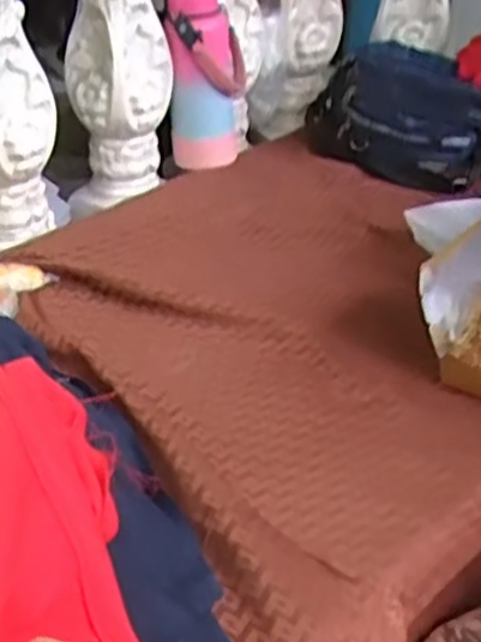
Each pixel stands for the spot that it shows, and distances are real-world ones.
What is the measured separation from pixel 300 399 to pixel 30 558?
513 mm

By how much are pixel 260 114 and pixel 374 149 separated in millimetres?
250

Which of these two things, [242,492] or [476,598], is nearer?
[242,492]

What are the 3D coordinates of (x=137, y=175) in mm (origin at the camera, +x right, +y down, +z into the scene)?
(-146, -204, 1178)

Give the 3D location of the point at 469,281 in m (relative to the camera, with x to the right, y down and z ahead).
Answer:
(0.262, -0.045, 0.973)

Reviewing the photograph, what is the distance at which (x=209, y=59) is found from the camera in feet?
3.74

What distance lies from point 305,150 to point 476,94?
25.2 centimetres

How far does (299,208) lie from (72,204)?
1.086ft

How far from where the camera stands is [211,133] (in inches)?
48.26

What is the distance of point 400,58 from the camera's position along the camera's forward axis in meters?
1.26

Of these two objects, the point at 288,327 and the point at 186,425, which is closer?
the point at 186,425

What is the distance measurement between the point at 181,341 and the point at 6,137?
0.33 metres

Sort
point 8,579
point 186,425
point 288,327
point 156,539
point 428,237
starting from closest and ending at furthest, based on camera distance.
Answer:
point 8,579 → point 156,539 → point 186,425 → point 288,327 → point 428,237

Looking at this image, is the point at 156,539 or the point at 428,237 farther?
the point at 428,237

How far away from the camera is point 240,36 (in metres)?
1.25

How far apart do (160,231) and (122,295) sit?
0.496 ft

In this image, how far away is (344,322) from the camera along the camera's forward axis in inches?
37.26

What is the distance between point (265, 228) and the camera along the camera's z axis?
1.12 metres

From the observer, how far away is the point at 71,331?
87.4 centimetres

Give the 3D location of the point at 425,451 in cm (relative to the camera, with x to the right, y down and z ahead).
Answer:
(16.7, 11.8, 75.7)

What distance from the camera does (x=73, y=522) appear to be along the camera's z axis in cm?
34.8

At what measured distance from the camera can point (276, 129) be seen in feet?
4.72

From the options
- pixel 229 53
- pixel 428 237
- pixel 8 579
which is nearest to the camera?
pixel 8 579
